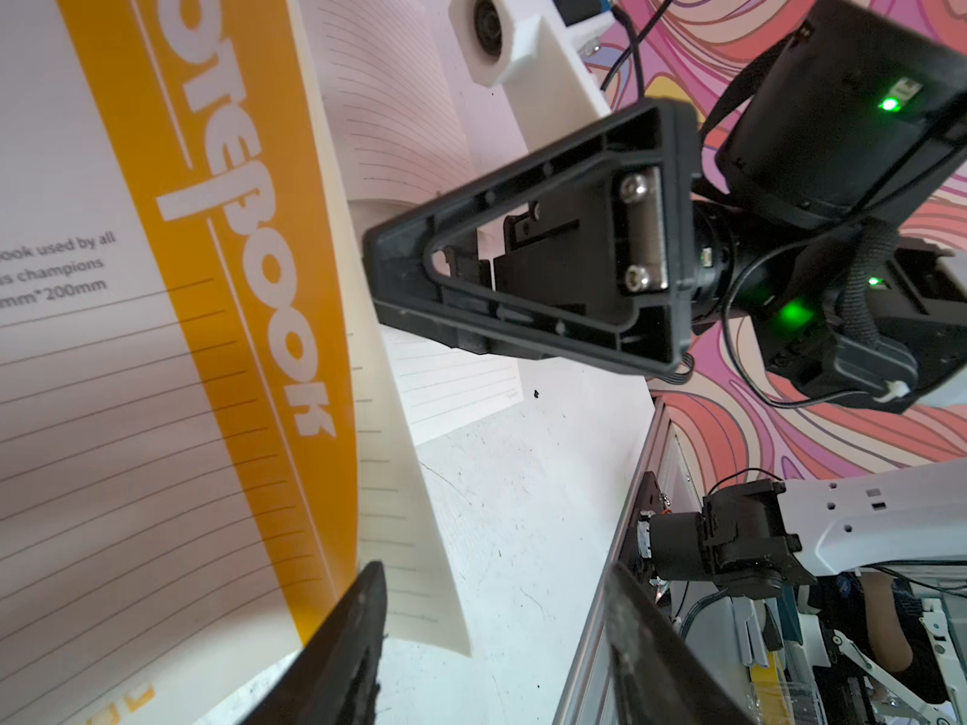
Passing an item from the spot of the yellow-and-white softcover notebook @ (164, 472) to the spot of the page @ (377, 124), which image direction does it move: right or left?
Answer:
right
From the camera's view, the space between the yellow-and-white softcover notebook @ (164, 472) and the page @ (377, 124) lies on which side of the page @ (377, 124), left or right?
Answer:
left
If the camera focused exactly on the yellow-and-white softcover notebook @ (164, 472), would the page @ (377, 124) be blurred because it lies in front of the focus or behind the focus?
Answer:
behind the focus
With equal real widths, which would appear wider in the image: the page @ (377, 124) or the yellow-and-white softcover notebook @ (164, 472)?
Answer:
the yellow-and-white softcover notebook
